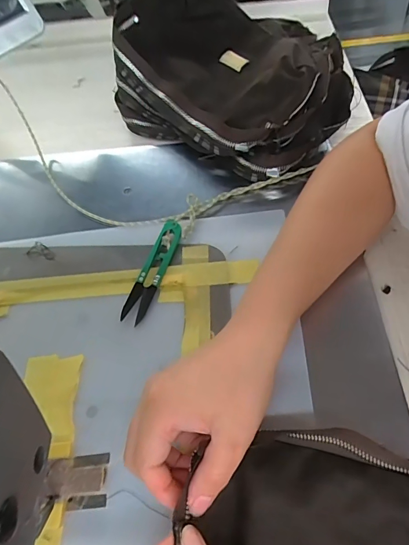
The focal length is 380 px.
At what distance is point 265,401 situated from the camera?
0.23m

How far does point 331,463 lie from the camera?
0.768 feet

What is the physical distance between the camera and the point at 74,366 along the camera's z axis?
1.045 ft

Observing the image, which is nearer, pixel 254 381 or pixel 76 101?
pixel 254 381

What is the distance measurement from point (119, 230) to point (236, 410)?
23.7cm

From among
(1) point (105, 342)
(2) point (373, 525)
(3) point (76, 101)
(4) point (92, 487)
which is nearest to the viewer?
(2) point (373, 525)

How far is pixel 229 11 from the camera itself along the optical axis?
1.530 feet

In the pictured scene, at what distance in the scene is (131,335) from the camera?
1.066 feet

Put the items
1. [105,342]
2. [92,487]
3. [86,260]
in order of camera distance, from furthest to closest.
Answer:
[86,260] > [105,342] > [92,487]

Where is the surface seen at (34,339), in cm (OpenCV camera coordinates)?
(-14.3, 5.8, 34.1)

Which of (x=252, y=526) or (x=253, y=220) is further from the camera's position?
(x=253, y=220)

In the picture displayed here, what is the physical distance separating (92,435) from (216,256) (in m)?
0.18

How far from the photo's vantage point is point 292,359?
289mm

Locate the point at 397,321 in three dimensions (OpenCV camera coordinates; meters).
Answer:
(0.164, 0.042, 0.309)

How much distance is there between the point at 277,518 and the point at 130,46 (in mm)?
497

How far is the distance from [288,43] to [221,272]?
0.27 m

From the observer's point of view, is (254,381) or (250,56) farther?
(250,56)

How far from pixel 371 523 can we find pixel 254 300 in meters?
0.16

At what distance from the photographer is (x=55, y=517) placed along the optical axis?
0.26 metres

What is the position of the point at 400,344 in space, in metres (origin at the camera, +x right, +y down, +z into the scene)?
(0.161, 0.059, 0.298)

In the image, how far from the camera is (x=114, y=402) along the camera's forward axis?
11.79 inches

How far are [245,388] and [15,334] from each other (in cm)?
22.1

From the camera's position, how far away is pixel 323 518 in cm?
21.6
